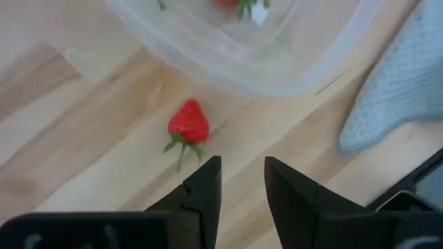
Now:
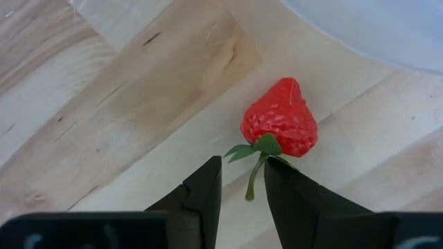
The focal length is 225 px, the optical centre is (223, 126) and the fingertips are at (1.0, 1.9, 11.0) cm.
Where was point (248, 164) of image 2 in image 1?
[176, 151]
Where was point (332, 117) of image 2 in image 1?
[227, 122]
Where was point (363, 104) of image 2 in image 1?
[243, 115]
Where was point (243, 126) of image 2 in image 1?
[170, 129]
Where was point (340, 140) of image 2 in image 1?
[233, 136]
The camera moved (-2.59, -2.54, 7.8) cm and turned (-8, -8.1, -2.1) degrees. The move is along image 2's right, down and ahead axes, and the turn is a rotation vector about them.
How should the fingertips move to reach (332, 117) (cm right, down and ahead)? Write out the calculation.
In image 1: (227, 122)
Lens distortion: small
With the camera's turn undone = (227, 122) rotated by (8, 8.1, 2.1) degrees = (260, 91)
Disparity in x = 260 - 332 = -72 px
Pixels from centre = 260 - 223 = 37 px
Depth = (focal length * move right - pixels from centre * move ahead) / disparity = (225 * (-2.59) - 37 * 7.8) / (-72) = (-582.75 - 288.6) / (-72) = -871.35 / (-72) = 12.1 cm
Right of the camera = (x - centre x) * depth / focal length = (332 - 223) * 12.1 / 225 = 5.9 cm
Down from the camera = (y - centre y) * depth / focal length = (117 - 126) * 12.1 / 225 = -0.5 cm
Offset = (right, down, depth) - fingertips = (5.9, -0.5, 12.1) - (1.0, 1.9, 11.0) = (4.9, -2.4, 1.1) cm
Between the fingers? no
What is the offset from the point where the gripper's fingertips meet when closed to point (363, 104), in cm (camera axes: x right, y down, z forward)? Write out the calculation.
In image 1: (243, 115)
Lens distortion: small
With the camera's turn undone = (243, 115) rotated by (8, 8.1, 2.1) degrees = (277, 84)
Disparity in x = 277 - 363 = -86 px
Pixels from centre = 277 - 223 = 54 px
Depth = (focal length * move right - pixels from centre * move ahead) / disparity = (225 * (-2.59) - 54 * 7.8) / (-86) = (-582.75 - 421.2) / (-86) = -1003.95 / (-86) = 11.7 cm
Right of the camera = (x - centre x) * depth / focal length = (363 - 223) * 11.7 / 225 = 7.3 cm
Down from the camera = (y - centre y) * depth / focal length = (104 - 126) * 11.7 / 225 = -1.1 cm
Offset = (right, down, depth) - fingertips = (7.3, -1.1, 11.7) - (1.0, 1.9, 11.0) = (6.3, -3.0, 0.7) cm
Between the fingers? no
